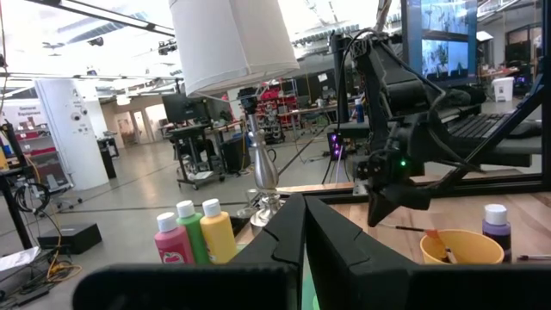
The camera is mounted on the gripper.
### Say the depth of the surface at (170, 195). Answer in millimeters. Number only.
3355

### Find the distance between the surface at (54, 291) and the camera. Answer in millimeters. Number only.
2061

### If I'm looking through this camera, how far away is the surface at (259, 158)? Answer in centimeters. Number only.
65.3

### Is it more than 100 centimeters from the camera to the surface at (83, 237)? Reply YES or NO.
YES.

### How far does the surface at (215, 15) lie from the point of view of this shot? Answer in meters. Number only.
0.437

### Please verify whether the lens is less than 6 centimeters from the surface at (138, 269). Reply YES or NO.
YES.

